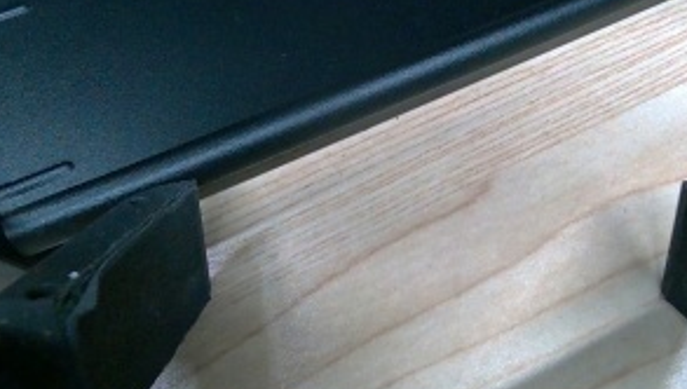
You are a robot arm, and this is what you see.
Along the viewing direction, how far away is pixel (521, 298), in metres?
Approx. 0.130 meters
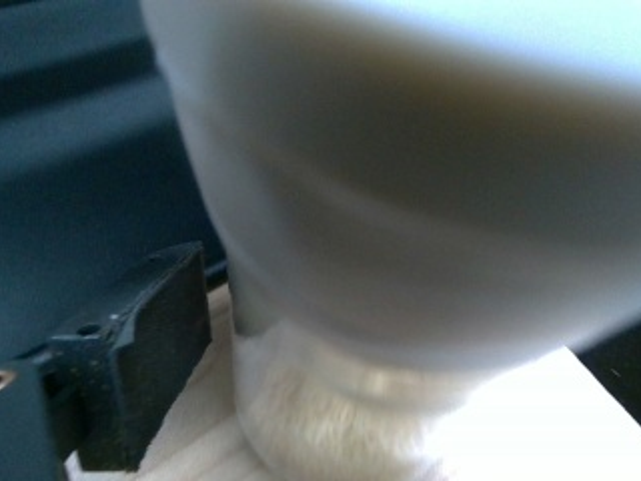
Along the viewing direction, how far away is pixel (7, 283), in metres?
Approx. 0.147 meters
